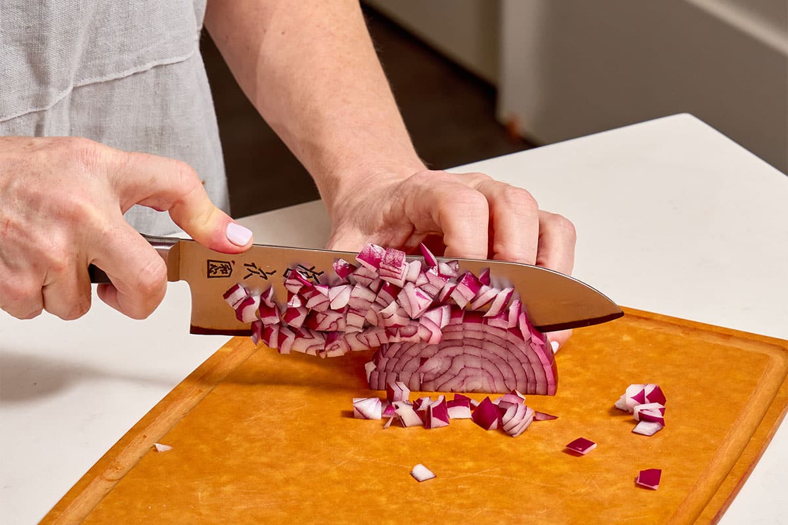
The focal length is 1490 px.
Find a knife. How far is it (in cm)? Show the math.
Position in the image: (316, 267)
Endpoints: (88, 271), (620, 310)
Span in pixels = sqrt((620 - 88)**2 + (310 - 271)**2) = 533 px
Real span ~ 21.5 cm
Distance from the camera = focal length * real span / span in pixels = 1490 * 21.5 / 533 = 60.1 cm
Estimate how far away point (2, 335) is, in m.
0.656
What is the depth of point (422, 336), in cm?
60.1
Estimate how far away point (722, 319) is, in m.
0.648
